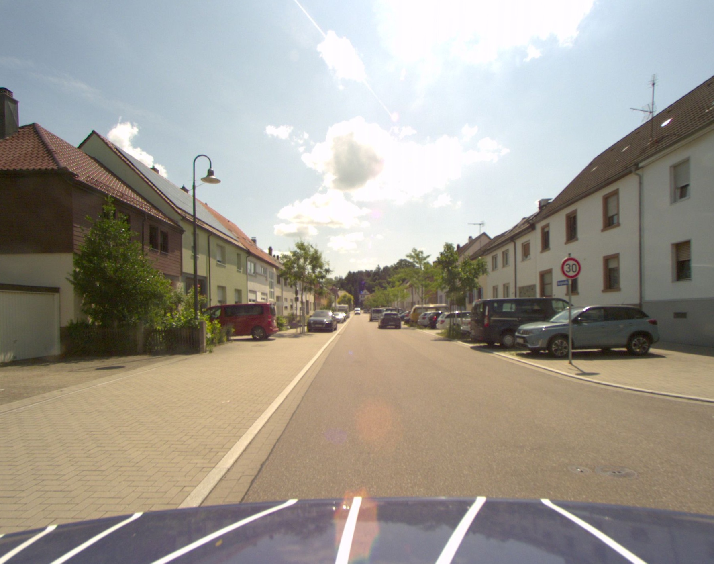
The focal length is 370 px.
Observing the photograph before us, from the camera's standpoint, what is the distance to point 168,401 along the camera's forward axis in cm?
648

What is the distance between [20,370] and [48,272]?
4.25 meters

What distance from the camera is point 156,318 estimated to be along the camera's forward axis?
1342cm

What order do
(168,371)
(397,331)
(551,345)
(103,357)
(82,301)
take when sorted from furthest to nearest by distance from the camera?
(397,331) > (82,301) > (103,357) > (551,345) > (168,371)

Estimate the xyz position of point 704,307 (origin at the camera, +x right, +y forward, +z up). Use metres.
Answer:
(12.22, 12.74, -0.95)

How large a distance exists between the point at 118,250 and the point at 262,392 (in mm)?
8577

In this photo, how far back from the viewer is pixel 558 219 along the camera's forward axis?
2304cm

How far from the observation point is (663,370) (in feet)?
30.8

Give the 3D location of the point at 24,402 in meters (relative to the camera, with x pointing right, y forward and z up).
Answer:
(-6.03, 6.48, -2.20)

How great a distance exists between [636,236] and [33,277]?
24080 millimetres

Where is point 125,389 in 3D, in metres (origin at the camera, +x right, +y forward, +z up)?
(-4.84, 7.49, -2.26)

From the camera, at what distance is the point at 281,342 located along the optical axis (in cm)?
1831

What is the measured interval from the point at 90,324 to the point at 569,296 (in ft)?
78.0

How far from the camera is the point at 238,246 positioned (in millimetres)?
29093

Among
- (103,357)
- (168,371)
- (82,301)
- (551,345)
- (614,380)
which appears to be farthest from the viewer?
(82,301)

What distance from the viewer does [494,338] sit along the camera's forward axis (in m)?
13.9

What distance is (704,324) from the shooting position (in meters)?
12.7

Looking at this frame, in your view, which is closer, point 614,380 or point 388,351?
point 614,380

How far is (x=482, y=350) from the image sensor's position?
1449cm

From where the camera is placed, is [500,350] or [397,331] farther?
[397,331]

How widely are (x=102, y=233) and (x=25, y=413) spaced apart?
29.1 ft

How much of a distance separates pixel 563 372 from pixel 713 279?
7855 millimetres

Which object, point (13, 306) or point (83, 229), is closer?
point (13, 306)
